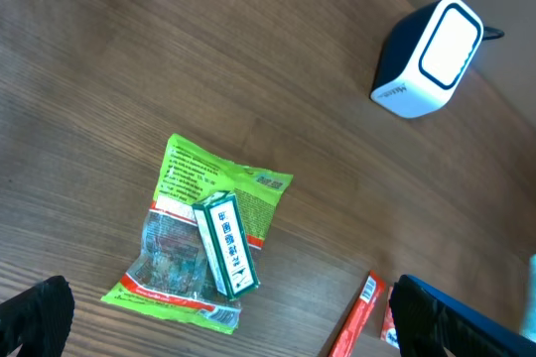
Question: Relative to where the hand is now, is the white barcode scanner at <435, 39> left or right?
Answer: Right.

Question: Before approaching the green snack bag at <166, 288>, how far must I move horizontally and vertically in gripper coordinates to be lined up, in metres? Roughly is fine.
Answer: Left by 0.06 m, down by 0.14 m.

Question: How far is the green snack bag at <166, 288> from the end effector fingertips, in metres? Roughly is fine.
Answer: 0.20 m.

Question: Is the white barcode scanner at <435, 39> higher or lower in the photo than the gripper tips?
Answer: Higher.

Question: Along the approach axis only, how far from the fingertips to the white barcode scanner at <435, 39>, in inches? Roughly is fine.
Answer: 13 in.

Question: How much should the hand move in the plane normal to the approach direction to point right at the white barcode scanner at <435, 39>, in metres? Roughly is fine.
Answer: Right by 0.23 m, up by 0.06 m.

